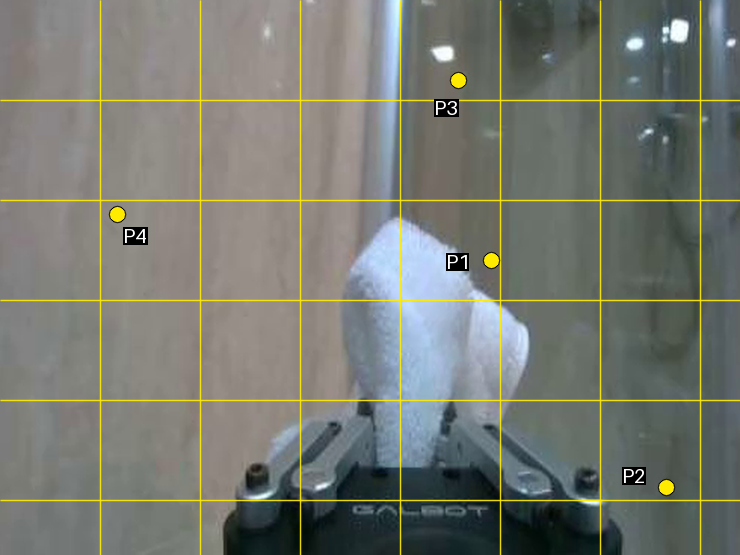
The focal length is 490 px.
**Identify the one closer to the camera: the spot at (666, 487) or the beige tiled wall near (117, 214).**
Closer: the beige tiled wall near (117, 214)

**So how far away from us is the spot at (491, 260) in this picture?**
Around 23.4 inches.

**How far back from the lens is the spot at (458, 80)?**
Approximately 25.1 inches.

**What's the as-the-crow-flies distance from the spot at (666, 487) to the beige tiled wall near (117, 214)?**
It comes to 21.0 inches.

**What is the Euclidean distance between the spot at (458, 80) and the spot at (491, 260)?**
I get 7.3 inches.

